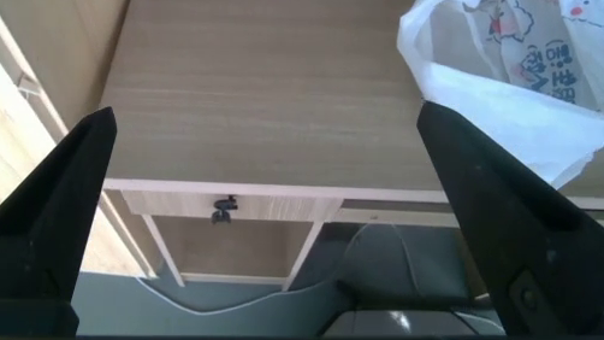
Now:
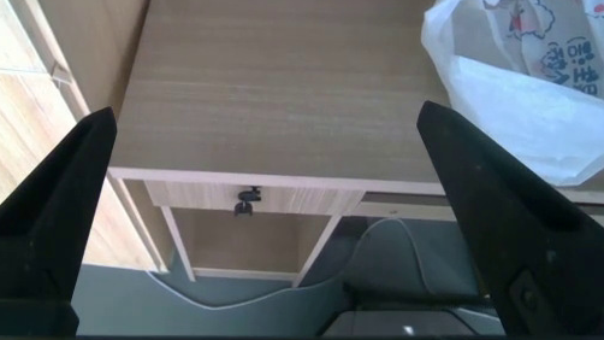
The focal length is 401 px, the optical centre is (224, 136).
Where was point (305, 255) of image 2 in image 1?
[292, 259]
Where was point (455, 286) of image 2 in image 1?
[445, 289]
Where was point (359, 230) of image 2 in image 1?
[348, 235]
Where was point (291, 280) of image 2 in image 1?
[281, 284]
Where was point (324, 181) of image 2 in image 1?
[299, 189]
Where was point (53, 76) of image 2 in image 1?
[20, 87]
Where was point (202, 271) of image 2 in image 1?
[191, 277]
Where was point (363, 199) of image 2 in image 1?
[342, 206]
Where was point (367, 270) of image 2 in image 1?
[357, 273]
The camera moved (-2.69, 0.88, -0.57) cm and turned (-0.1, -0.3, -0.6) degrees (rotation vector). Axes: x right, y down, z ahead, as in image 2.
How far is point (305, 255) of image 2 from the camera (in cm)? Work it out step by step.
Same point in image 1: (292, 259)
Lens distortion: small
Without the rotation = (292, 259) rotated by (0.1, 0.3, 0.6) degrees = (293, 259)
Disparity in x = 293 − 305 = -12 px
Pixels from centre = 293 − 224 = 69 px
Depth = (focal length × move right − pixels from centre × move ahead) / disparity = (401 × (-2.69) − 69 × (-0.57)) / (-12) = (-1078.69 − (-39.33)) / (-12) = -1039.36 / (-12) = 86.6 cm
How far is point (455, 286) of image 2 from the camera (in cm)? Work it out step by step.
Same point in image 1: (445, 289)
Lens distortion: small
Without the rotation = (445, 289) rotated by (0.1, 0.3, 0.6) degrees = (446, 291)
Disparity in x = 446 − 455 = -9 px, too small to triangulate
Depth ≈ 105.2 cm
